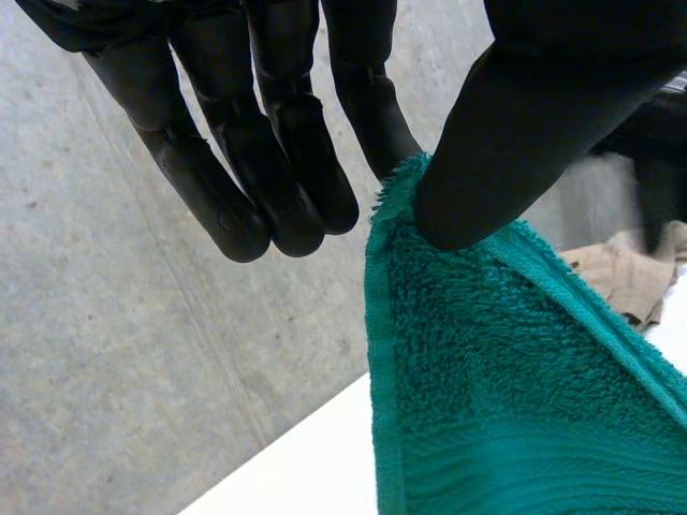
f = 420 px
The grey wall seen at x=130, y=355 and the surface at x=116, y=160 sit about 29.2 cm from each other.
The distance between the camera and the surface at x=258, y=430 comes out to 71.0 cm.
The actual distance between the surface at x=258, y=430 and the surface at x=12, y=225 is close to 47.3 cm.
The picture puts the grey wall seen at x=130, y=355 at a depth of 61.7 cm.
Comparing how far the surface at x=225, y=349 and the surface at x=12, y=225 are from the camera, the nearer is the surface at x=12, y=225.
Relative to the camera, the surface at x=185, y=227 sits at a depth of 67.0 cm.
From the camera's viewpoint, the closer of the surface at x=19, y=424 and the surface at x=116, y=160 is the surface at x=19, y=424.
